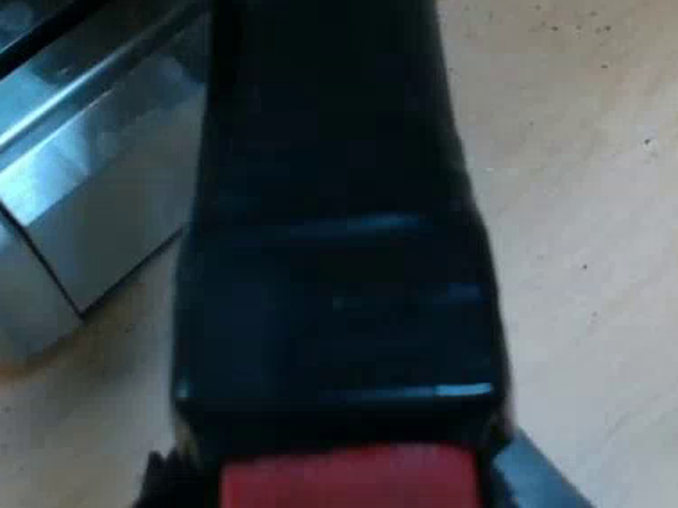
From the lens, the metal holder at x=326, y=154 is about 9.2 cm away.
Between pixel x=158, y=188 and the metal holder at x=326, y=154, the distance is 15.1 cm.
From pixel x=0, y=392 to pixel x=596, y=190 it is 15.7 cm.
The vector from pixel x=516, y=40 to pixel x=308, y=290 has a length of 23.0 cm.
Pixel x=158, y=188 and pixel x=308, y=290 differ in depth, and the closer of them is pixel x=308, y=290.
The z-distance from the camera to pixel x=596, y=190 is 28.4 cm.
The distance separating pixel x=328, y=485 and pixel x=126, y=482 is roughly 17.2 cm.
Of pixel x=126, y=482 and pixel x=516, y=40, the more distant from the viewpoint is pixel x=516, y=40.
